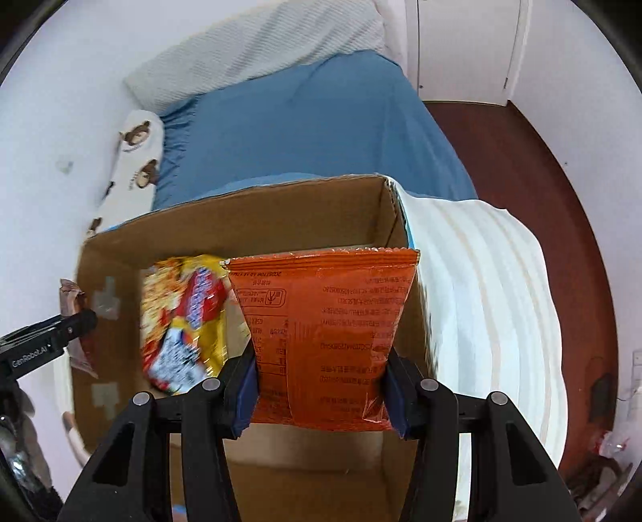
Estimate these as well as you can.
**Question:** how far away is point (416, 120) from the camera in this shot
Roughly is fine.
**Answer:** 67 centimetres.

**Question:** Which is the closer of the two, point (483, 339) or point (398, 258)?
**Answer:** Point (398, 258).

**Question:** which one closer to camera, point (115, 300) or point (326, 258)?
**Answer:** Point (326, 258).

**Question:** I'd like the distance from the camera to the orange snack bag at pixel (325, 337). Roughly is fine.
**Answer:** 9 centimetres.

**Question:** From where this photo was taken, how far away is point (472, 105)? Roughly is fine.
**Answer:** 121 centimetres.

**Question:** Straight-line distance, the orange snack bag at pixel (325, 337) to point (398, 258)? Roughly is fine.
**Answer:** 4 centimetres.

